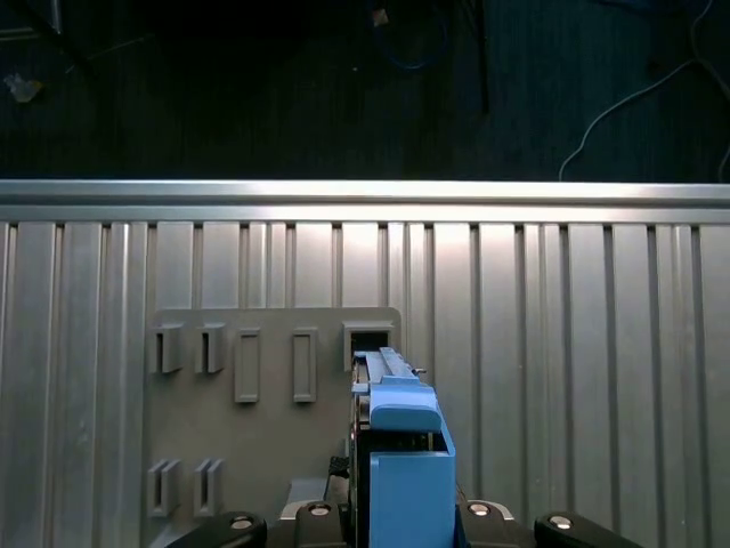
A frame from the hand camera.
**Is it the point at (115, 231) or the point at (45, 49) that's closer to the camera?
A. the point at (45, 49)
B. the point at (115, 231)**
B

**which is deeper the point at (659, 375) or the point at (192, 174)
A. the point at (192, 174)
B. the point at (659, 375)**
A

**What distance is the point at (534, 315) from the camera at?
A. 622 millimeters
B. 389 millimeters**
B

**Camera distance of the point at (128, 168)?
A. 2012 millimeters
B. 1173 millimeters**
B

**Report the depth value at the point at (371, 440).
A. 111 millimeters
B. 224 millimeters**
A

**Judging from the image, how far is the point at (128, 168) from the point at (192, 174)?
A. 107 millimeters
B. 168 millimeters**
B

